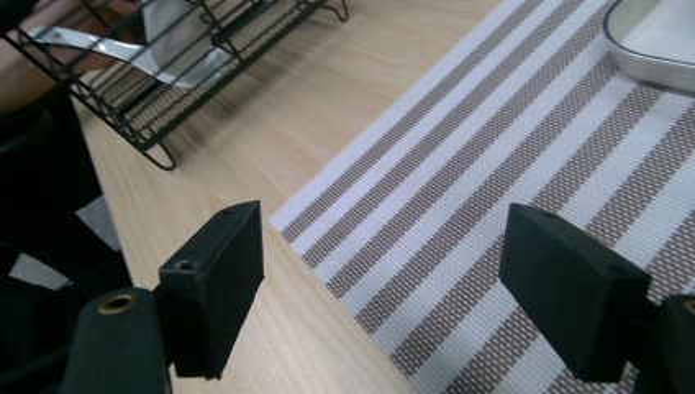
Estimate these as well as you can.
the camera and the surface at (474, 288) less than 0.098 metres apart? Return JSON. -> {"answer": false}
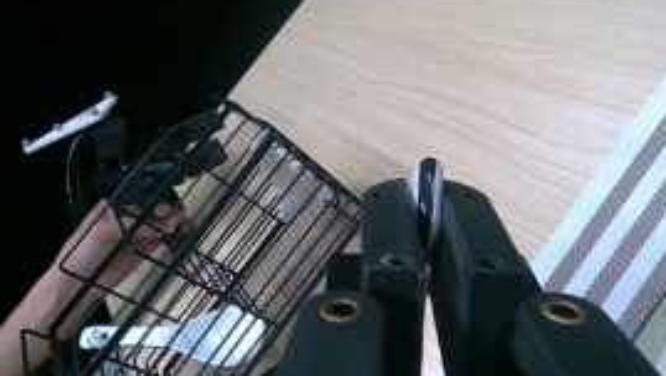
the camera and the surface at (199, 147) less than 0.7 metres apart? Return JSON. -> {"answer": true}
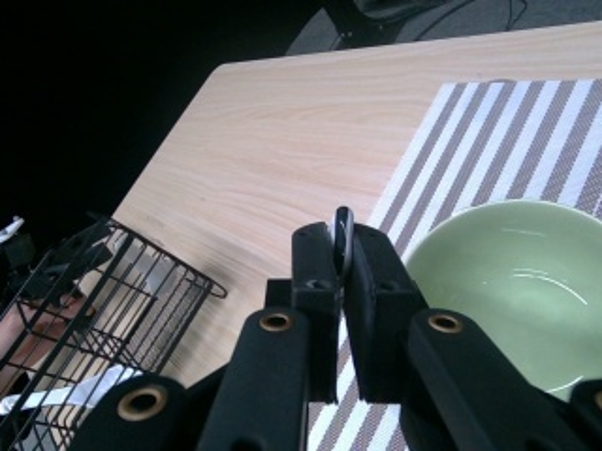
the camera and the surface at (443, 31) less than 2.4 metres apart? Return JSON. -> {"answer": true}
